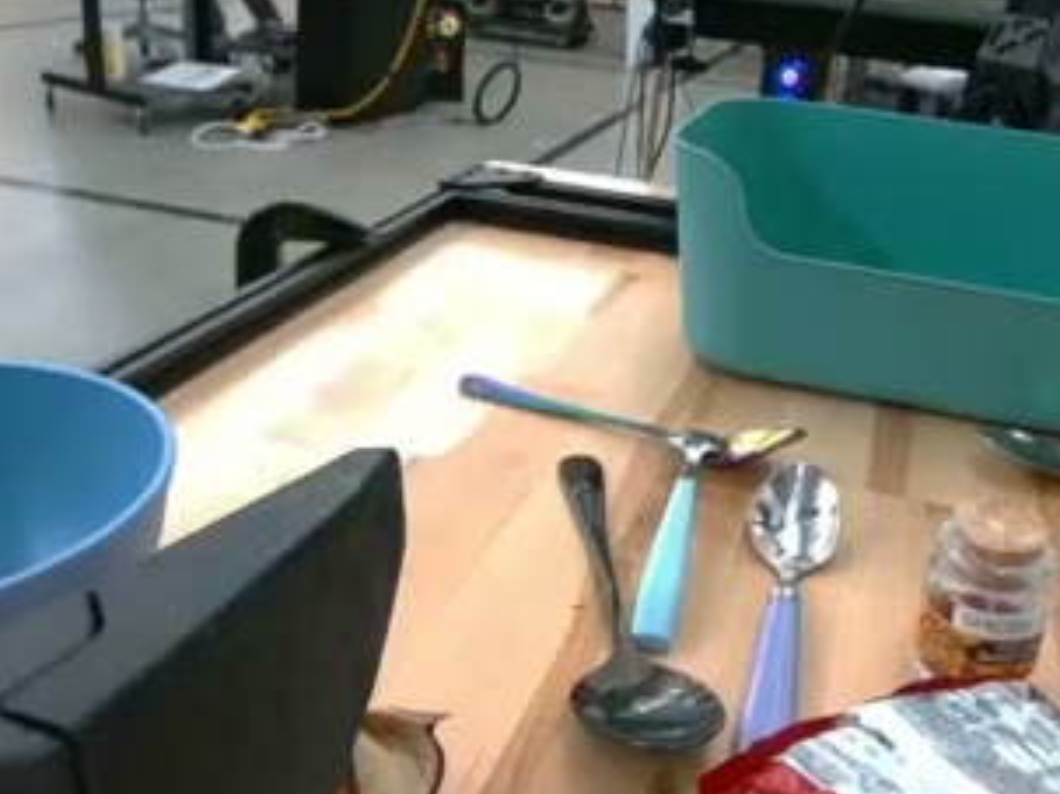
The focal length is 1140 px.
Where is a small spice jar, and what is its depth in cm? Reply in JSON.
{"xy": [984, 617], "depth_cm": 35.9}
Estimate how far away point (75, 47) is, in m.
5.095
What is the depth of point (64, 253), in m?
3.134
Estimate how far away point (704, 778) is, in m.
0.298
